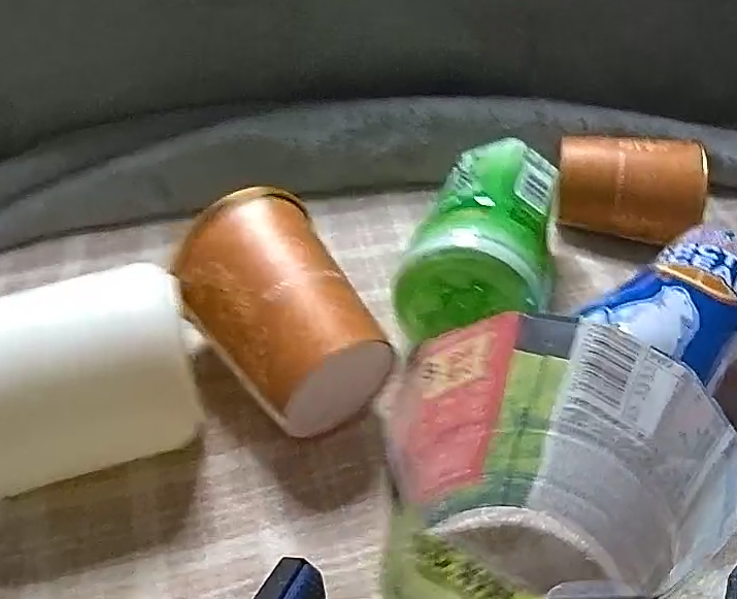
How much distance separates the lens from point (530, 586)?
0.11m

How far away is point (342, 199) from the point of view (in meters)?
0.39

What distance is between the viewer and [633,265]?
353 mm

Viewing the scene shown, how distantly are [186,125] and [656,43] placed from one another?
1.085 ft

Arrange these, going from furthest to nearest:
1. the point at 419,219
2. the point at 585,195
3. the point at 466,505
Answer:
the point at 419,219
the point at 585,195
the point at 466,505

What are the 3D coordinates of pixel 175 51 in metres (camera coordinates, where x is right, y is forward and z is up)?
(-0.123, 0.356, 0.151)

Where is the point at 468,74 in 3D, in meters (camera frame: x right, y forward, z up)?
(0.060, 0.408, 0.153)

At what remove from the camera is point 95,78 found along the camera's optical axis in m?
0.35

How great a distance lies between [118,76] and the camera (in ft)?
1.17

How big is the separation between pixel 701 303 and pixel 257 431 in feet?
0.61

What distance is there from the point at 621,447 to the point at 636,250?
27.9cm

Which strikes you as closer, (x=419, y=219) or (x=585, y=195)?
(x=585, y=195)

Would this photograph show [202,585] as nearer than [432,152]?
Yes

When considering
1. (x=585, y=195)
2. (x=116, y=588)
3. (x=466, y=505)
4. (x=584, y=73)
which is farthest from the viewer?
(x=584, y=73)

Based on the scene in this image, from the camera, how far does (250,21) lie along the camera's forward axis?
0.36m

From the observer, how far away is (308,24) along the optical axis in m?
0.37

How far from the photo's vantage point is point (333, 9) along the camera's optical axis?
36.4 centimetres

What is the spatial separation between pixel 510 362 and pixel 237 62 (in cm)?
31.5

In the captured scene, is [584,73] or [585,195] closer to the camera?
[585,195]

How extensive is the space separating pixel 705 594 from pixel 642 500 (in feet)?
0.40

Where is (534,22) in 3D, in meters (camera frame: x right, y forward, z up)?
(0.100, 0.391, 0.190)

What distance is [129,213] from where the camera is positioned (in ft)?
1.20

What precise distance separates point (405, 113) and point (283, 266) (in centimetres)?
18.7
